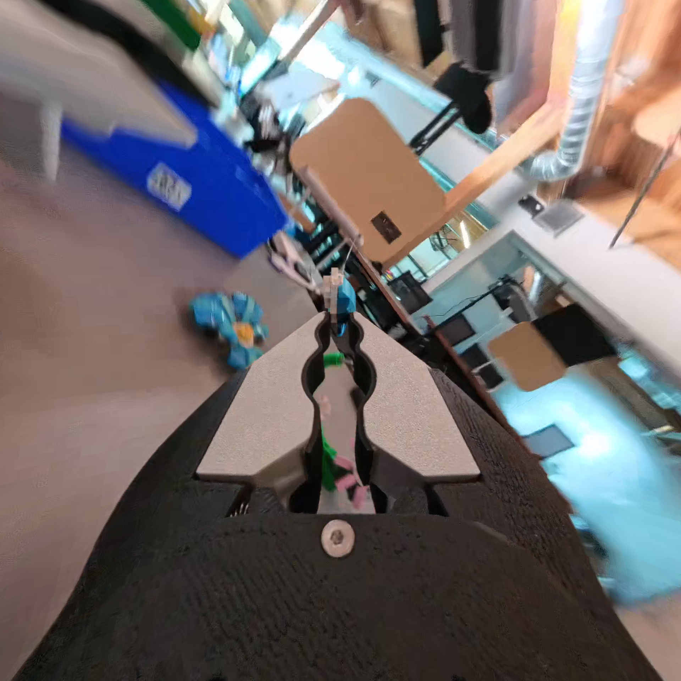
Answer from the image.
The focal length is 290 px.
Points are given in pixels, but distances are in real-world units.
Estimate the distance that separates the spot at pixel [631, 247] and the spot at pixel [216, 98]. 4523 mm.
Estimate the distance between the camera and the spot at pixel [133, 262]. 262 mm.
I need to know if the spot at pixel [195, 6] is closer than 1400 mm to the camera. Yes.
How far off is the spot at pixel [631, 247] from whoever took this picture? 3135 mm.
